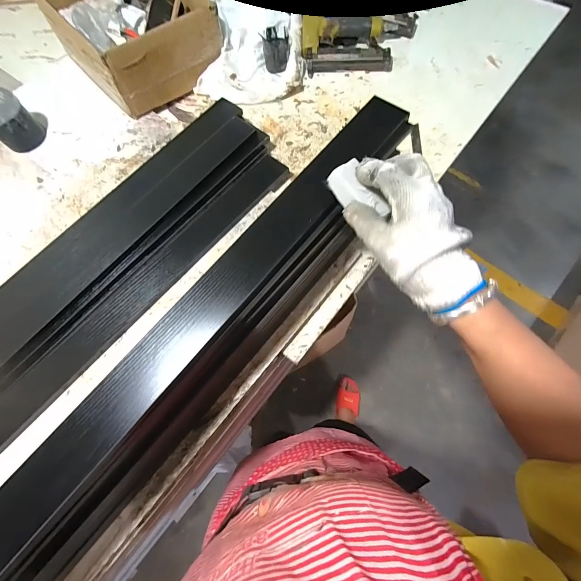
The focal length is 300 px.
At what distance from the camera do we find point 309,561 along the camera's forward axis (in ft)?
0.61

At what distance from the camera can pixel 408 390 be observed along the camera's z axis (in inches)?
51.46

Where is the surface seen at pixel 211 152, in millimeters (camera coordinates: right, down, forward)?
(-143, -250, 538)

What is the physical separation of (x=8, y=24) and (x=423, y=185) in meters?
1.14

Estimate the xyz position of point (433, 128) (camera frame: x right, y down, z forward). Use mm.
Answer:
(288, -326, 599)

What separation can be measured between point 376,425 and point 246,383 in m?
1.07

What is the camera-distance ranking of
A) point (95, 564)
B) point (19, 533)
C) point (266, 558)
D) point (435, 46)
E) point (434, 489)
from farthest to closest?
point (434, 489), point (435, 46), point (95, 564), point (19, 533), point (266, 558)

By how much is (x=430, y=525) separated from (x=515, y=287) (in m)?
1.56

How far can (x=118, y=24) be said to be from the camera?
0.57m

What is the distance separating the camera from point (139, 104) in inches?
23.72

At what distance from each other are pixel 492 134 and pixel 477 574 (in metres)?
2.32

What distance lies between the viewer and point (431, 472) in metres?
1.23

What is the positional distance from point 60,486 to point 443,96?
2.851ft

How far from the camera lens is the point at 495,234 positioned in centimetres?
161.1

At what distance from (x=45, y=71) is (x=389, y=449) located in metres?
1.67

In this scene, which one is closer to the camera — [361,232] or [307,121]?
[361,232]

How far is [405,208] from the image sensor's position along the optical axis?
0.846ft

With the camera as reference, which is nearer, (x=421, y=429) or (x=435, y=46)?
(x=435, y=46)

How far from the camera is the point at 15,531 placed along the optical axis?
9.82 inches

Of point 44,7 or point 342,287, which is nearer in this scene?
point 342,287

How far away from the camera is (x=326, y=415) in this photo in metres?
1.27

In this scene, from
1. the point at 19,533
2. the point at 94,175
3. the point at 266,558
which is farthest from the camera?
the point at 94,175

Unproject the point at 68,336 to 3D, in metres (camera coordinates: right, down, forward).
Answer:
(-0.347, 0.071, 0.465)
